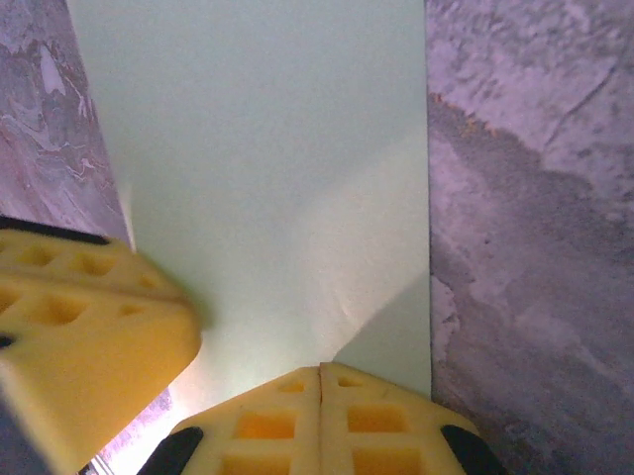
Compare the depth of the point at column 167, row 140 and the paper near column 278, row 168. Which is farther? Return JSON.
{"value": "point at column 167, row 140"}
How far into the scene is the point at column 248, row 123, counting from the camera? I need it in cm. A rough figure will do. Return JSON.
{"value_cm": 8}
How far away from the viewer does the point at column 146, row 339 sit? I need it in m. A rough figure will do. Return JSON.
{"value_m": 0.09}
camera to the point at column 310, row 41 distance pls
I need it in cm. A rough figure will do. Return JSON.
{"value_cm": 7}
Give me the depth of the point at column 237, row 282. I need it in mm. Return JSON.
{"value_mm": 103}
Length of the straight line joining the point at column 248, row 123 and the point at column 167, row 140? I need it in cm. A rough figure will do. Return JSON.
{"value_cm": 3}
